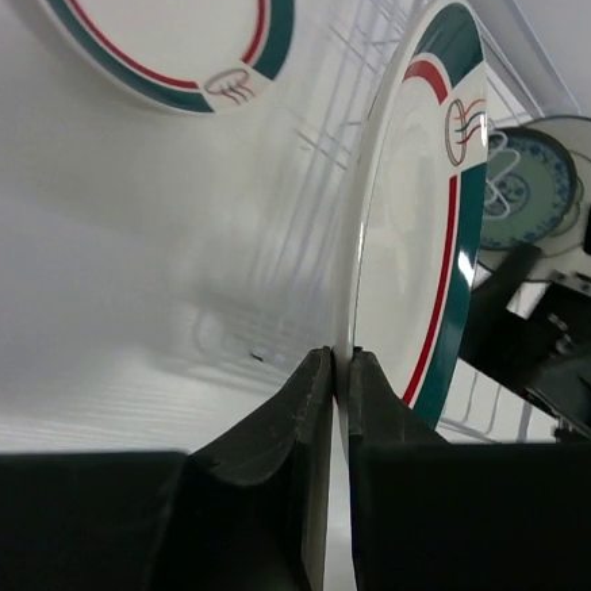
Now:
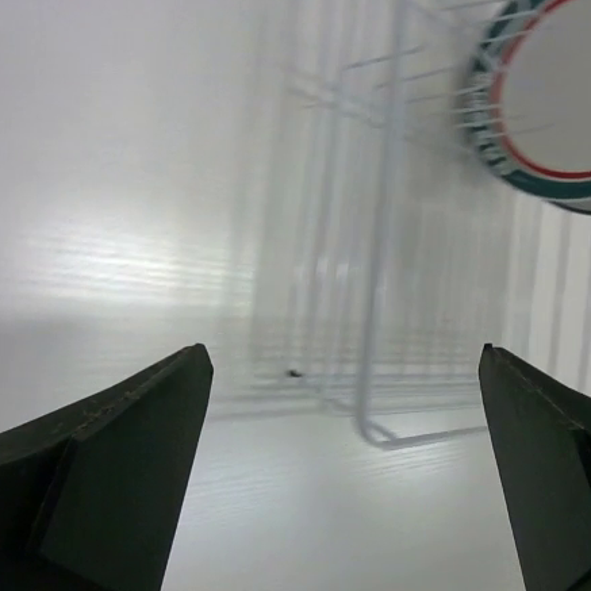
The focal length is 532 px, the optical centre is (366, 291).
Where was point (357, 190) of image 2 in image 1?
[334, 221]
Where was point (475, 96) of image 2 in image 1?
hidden
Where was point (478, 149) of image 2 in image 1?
hidden
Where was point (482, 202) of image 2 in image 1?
hidden
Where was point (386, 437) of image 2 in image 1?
hidden
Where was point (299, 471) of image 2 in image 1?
hidden
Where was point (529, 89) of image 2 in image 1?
hidden
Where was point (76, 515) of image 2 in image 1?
on the gripper
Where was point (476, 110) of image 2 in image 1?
hidden
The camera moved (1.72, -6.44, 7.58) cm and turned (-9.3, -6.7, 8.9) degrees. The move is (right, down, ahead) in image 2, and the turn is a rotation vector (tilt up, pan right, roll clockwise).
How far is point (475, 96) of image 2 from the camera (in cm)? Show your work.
Same point in image 1: hidden, so can't triangulate
Depth by eye ≈ 48.1 cm
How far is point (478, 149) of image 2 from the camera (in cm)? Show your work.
Same point in image 1: hidden, so can't triangulate
Depth by eye ≈ 48.2 cm
